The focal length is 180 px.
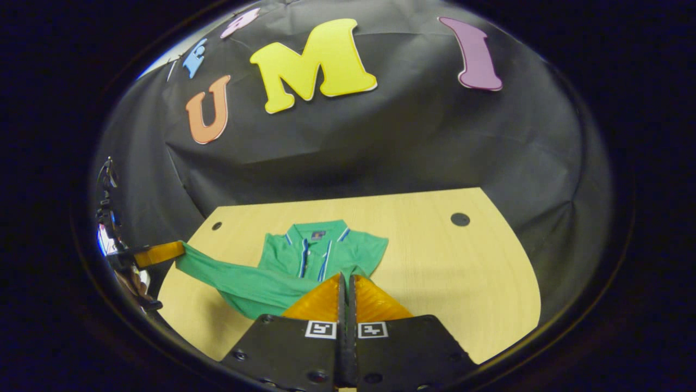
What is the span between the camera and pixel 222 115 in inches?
16.66

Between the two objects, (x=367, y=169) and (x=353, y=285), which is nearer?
(x=353, y=285)

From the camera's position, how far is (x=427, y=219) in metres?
0.397

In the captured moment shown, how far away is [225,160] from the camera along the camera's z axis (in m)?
0.555

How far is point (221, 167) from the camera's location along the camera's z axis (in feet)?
1.919

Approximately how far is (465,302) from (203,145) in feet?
3.166

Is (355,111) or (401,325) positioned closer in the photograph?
(401,325)

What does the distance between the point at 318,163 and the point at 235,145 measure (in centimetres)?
32.5

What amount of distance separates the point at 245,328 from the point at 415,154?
0.616 meters

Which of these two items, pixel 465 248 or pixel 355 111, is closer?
pixel 465 248

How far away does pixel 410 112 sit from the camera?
36.1cm

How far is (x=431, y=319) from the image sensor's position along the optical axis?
6.6 cm

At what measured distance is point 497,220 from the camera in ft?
1.094

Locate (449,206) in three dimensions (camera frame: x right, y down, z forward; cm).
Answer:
(27.7, -1.8, 41.7)

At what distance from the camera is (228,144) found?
0.505 meters

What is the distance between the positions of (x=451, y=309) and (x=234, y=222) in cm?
67.2

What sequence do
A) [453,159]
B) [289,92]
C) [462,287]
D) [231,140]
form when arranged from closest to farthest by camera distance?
1. [462,287]
2. [289,92]
3. [453,159]
4. [231,140]

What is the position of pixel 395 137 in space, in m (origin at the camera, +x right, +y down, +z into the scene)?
(0.134, -0.225, 0.422)

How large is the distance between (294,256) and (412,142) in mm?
433

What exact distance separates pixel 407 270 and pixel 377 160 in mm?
343

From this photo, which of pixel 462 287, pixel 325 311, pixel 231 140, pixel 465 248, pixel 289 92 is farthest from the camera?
pixel 231 140

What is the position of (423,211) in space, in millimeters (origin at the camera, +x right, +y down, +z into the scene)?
(199, -4, 423)

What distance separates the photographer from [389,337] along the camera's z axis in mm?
58
